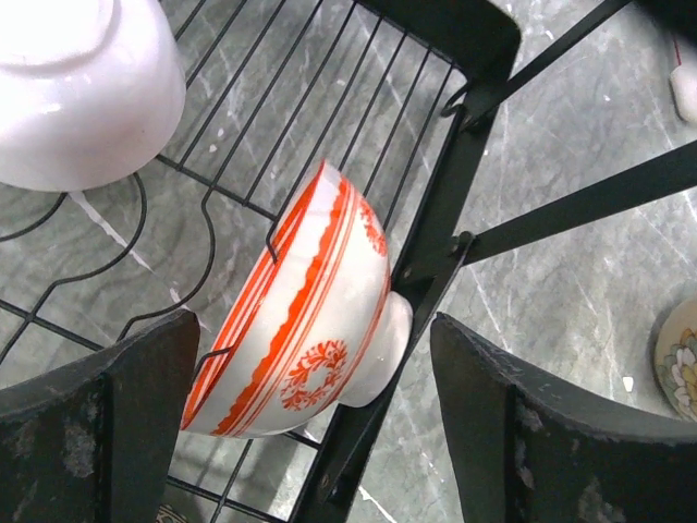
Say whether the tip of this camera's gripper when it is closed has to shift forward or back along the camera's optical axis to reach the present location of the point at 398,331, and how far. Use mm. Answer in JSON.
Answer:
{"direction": "forward", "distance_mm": 24}

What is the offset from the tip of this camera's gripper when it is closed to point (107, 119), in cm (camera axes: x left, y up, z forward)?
(8.2, 7.4, 3.0)

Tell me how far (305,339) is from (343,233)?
34mm

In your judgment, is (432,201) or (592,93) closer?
(432,201)

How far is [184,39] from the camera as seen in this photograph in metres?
0.264

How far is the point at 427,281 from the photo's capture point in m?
0.198

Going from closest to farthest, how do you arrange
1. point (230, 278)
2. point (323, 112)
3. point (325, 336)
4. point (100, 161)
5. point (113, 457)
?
1. point (113, 457)
2. point (325, 336)
3. point (100, 161)
4. point (230, 278)
5. point (323, 112)

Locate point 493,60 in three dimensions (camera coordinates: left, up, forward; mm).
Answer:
(-85, 117, 277)

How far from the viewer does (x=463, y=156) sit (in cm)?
25.0

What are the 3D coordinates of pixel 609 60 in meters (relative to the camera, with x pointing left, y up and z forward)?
(-0.212, 0.163, 0.387)

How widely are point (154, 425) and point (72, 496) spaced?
0.113ft

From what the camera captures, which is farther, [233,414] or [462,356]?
[233,414]

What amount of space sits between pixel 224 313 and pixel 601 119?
0.319m

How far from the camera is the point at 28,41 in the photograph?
159 millimetres

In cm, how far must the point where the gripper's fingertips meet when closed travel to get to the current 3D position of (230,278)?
10.8

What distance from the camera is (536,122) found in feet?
1.128

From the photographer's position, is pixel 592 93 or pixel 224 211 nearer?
pixel 224 211

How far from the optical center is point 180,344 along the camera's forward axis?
12.8cm

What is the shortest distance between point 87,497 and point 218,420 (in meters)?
0.061

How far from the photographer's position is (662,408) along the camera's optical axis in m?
0.325

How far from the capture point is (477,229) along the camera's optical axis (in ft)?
1.001

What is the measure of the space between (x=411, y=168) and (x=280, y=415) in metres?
0.195

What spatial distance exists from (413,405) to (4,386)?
200mm

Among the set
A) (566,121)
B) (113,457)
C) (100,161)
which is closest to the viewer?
(113,457)

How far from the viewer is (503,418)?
0.086 m

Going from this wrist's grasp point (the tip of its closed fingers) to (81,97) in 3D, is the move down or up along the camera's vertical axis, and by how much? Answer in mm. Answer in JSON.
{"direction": "up", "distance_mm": 79}

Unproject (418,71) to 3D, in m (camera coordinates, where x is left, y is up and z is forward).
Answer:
(-0.045, 0.124, 0.308)
